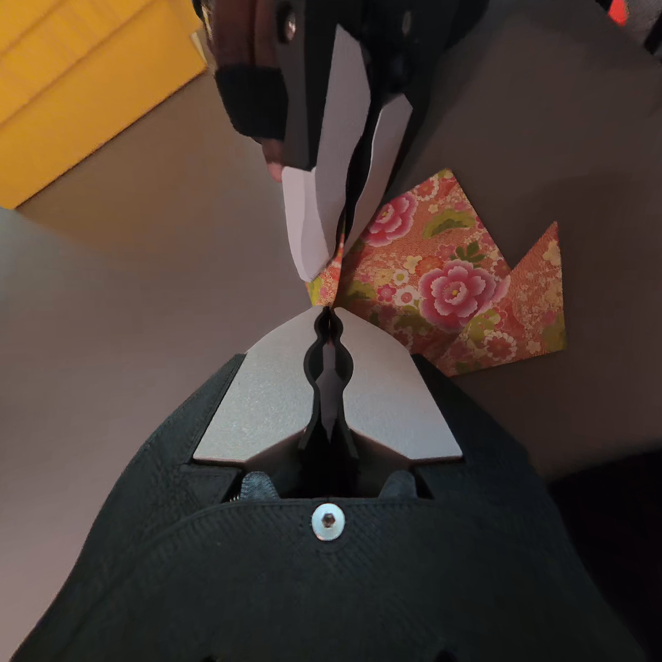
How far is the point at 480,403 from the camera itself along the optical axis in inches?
4.65

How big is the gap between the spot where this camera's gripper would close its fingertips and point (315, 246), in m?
0.034

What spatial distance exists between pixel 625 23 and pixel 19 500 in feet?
5.387

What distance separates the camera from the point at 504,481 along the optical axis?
59 mm

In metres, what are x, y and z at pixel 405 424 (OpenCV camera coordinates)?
(0.019, 0.024, 0.071)

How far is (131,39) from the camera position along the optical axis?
221 mm

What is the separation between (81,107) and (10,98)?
45mm

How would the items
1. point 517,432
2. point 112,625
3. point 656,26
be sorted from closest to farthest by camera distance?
point 112,625
point 517,432
point 656,26

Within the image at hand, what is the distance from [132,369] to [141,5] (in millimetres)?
269

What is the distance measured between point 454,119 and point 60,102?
32.1cm

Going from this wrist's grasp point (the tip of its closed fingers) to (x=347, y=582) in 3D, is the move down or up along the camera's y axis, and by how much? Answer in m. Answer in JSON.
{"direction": "down", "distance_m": 0.048}

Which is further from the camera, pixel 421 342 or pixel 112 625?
pixel 421 342

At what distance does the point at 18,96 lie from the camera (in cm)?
22.5

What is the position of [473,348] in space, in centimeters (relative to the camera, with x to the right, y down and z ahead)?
(6.2, 0.7, 12.1)

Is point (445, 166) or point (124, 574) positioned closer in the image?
point (124, 574)

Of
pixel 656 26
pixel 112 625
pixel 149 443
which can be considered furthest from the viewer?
pixel 656 26

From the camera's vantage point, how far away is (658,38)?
0.484 metres

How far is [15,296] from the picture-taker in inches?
10.09

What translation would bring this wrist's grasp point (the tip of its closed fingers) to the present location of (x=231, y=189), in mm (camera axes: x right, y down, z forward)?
(-72, -94, 60)

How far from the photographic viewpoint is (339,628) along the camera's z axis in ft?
0.126

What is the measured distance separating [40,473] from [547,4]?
428mm

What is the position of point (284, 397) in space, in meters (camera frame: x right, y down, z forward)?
(-0.013, 0.019, 0.079)

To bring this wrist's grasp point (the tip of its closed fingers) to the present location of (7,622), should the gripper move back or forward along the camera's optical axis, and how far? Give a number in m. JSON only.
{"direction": "forward", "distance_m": 0.020}

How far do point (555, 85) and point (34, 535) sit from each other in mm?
398

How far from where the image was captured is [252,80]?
0.339 feet

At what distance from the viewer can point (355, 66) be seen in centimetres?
9.6
